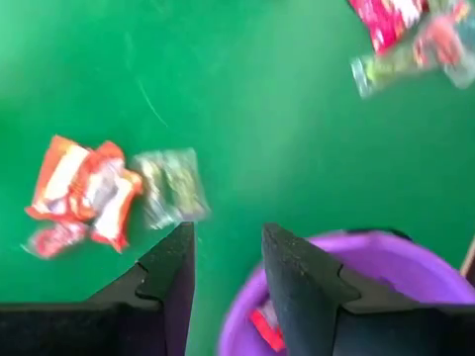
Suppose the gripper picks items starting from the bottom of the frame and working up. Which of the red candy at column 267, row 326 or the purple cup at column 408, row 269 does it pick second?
The purple cup.
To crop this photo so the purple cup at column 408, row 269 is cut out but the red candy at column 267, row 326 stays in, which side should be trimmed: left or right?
Right.
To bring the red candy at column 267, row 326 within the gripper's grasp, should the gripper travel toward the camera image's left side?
No.
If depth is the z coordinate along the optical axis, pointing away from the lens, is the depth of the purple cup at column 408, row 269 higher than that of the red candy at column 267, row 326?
No.
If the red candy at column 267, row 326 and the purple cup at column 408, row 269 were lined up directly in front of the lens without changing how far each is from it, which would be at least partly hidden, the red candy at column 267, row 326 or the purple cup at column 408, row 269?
The red candy.
